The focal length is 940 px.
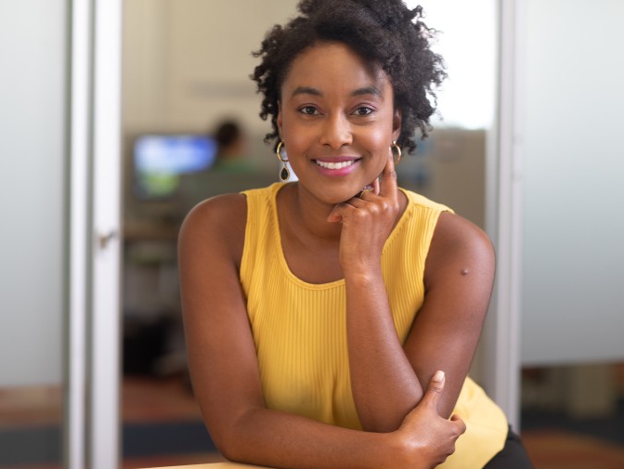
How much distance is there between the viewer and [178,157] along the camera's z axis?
748 cm

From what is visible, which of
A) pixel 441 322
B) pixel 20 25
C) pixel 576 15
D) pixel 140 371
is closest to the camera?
pixel 441 322

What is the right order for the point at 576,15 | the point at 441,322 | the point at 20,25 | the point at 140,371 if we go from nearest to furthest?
the point at 441,322, the point at 20,25, the point at 576,15, the point at 140,371

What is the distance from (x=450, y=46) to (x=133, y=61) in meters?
5.06

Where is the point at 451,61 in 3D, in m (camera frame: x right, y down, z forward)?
(0.50, -0.62, 3.38)

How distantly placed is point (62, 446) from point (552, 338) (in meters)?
1.77

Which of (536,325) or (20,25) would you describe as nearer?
(20,25)

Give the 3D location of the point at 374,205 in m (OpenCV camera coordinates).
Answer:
(0.11, -0.05, 1.71)

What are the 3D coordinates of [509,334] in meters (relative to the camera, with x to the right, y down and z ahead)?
(0.72, 0.36, 3.43)

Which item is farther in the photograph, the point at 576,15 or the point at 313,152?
the point at 576,15

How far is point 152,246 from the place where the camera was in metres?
7.04

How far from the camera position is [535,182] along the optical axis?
11.3 ft

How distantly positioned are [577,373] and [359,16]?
254 centimetres

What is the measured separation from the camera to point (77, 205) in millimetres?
2931

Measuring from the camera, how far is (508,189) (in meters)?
3.41

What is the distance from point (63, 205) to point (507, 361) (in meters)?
1.66

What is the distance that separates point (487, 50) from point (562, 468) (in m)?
1.73

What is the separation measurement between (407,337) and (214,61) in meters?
6.70

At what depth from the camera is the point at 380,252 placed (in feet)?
5.56

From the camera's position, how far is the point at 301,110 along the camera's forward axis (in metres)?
1.74

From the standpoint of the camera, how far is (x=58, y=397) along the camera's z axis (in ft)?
9.81

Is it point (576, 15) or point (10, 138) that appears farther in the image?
point (576, 15)

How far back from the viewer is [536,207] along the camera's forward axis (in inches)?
136
